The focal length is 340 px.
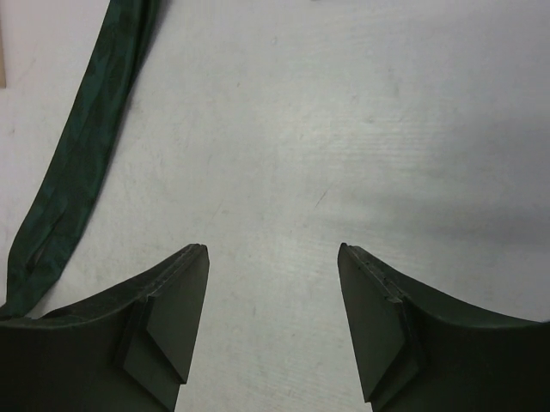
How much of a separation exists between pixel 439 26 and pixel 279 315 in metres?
0.217

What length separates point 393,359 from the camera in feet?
0.277

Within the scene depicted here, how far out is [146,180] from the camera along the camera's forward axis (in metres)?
0.299

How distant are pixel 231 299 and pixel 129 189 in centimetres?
13.8

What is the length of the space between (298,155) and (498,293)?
0.481 ft

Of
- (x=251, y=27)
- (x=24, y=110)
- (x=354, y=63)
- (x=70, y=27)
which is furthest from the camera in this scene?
(x=24, y=110)

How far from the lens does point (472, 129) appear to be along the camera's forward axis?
187mm

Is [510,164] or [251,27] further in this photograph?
[251,27]

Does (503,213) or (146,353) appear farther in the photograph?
(503,213)

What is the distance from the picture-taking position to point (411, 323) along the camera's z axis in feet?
0.241

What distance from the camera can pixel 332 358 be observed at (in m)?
0.246

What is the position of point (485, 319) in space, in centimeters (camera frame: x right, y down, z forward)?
(4.1, 2.2, 6.5)

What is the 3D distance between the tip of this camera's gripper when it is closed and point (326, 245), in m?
0.095

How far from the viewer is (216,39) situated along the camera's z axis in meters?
0.248

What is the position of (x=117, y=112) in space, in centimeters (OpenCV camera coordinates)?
(-13.4, -8.0, 28.9)

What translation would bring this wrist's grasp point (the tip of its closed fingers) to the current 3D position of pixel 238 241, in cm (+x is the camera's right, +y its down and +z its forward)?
(-2.4, 1.0, 11.7)

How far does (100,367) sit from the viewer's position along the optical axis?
0.198ft

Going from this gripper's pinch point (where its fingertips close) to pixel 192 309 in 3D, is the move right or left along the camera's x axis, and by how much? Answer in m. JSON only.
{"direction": "left", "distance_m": 0.027}

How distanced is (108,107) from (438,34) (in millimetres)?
257

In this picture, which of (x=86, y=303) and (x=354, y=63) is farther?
(x=354, y=63)

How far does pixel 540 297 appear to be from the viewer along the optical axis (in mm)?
184

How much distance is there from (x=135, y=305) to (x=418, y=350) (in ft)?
0.210

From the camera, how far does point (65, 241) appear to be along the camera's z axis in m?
0.356

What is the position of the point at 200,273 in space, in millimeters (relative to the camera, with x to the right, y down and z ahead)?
(-30, 28, 140)

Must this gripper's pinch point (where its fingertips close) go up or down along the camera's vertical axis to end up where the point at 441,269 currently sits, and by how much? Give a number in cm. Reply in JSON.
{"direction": "down", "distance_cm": 2.1}

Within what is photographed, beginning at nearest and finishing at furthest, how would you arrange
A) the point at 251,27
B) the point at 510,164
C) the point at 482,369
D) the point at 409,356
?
the point at 482,369 → the point at 409,356 → the point at 510,164 → the point at 251,27

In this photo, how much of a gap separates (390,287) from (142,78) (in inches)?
10.71
